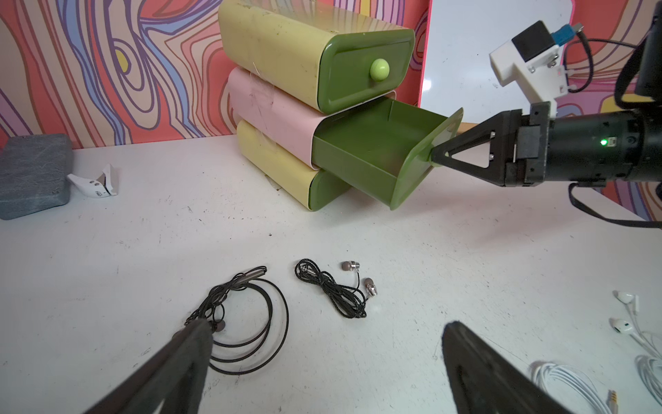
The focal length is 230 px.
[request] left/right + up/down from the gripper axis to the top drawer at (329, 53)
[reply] 0.002m to the left; 0.108m up
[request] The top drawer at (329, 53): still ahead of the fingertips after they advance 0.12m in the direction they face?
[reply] yep
